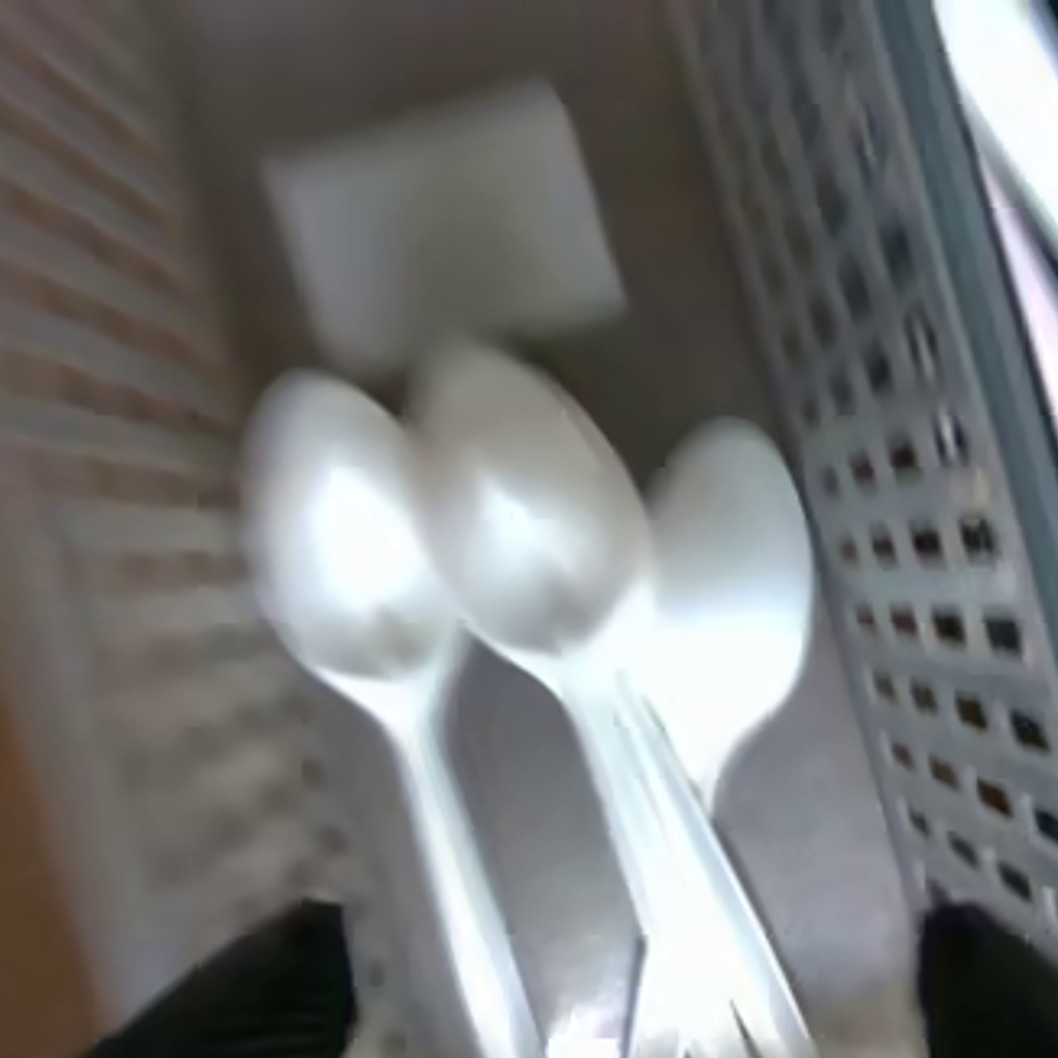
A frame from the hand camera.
Prompt: I'd like to know the width of the small white block.
Response: 6.2 cm

Prompt: Which is closest to the camera between the white container and the small white block?
Response: the white container

